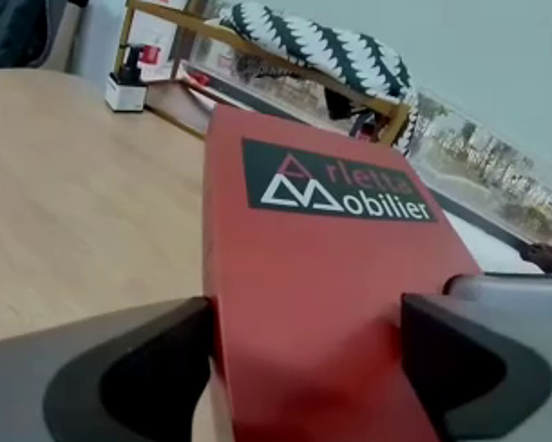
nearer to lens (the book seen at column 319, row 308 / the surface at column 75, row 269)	book seen at column 319, row 308
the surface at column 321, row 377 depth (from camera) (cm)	8.3
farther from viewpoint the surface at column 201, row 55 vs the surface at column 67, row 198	surface at column 201, row 55
